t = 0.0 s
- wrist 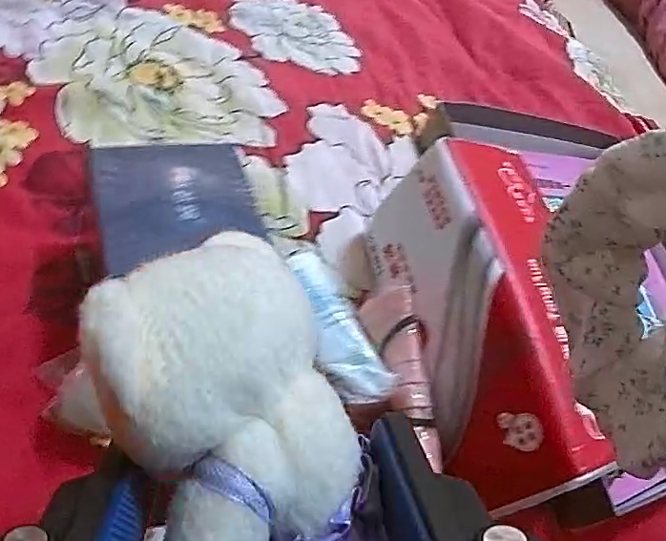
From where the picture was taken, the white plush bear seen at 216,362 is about 0.09 metres away.
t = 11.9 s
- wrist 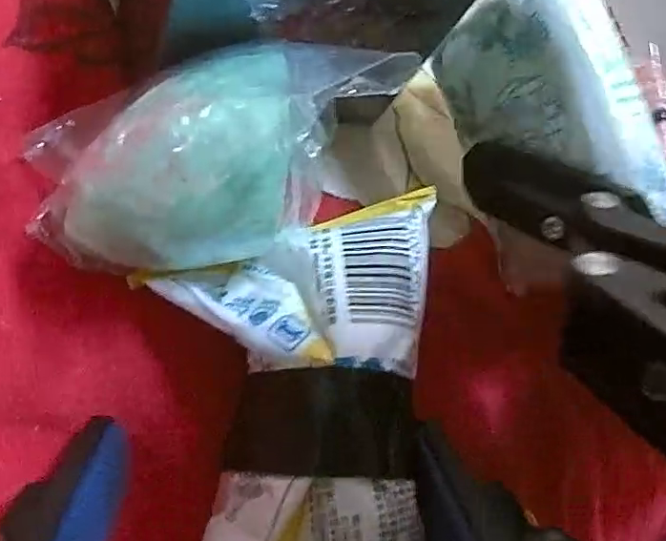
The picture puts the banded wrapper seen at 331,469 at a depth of 0.10 metres.
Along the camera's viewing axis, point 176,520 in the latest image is 0.11 metres out.
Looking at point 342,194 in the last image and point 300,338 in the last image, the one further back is point 342,194 in the last image.
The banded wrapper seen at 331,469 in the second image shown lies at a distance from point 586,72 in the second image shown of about 0.10 metres.
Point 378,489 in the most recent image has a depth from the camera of 0.10 metres.
